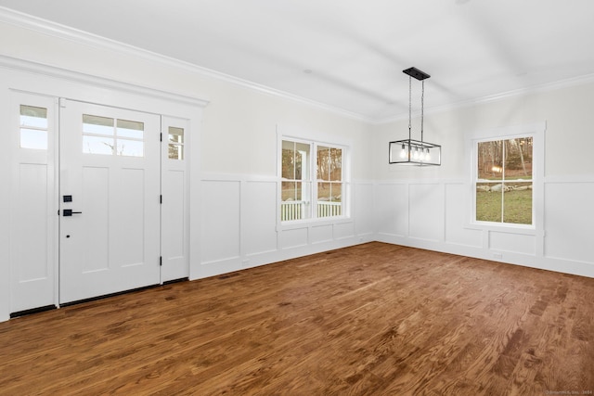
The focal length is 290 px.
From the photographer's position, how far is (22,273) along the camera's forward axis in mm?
2840

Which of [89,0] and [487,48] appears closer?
[89,0]

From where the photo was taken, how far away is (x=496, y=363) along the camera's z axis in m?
2.07

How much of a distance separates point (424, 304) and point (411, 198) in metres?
3.43

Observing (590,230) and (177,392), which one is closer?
(177,392)

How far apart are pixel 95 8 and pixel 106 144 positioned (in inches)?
52.8

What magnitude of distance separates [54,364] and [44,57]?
9.31ft

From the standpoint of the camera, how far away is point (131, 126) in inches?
137

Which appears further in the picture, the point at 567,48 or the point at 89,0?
the point at 567,48

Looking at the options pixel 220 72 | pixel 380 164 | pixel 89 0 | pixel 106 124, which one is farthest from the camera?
pixel 380 164

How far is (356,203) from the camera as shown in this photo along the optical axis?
21.1ft

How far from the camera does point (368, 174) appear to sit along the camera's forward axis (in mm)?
6766

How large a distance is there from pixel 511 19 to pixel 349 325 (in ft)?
10.8

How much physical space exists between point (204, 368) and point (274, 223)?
9.88 feet

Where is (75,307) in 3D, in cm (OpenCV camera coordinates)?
(-231, 114, 302)

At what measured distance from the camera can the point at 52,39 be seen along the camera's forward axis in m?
2.95

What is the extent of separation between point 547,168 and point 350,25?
393cm

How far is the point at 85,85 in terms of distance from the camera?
315 centimetres

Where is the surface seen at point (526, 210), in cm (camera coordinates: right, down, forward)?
(403, 21, 507)

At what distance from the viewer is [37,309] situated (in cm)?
290

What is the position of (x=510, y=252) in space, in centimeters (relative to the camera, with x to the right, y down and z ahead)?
(360, 92, 486)

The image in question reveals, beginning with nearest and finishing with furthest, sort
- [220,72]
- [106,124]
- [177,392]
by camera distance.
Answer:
[177,392] < [106,124] < [220,72]

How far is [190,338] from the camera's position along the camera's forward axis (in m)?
2.40
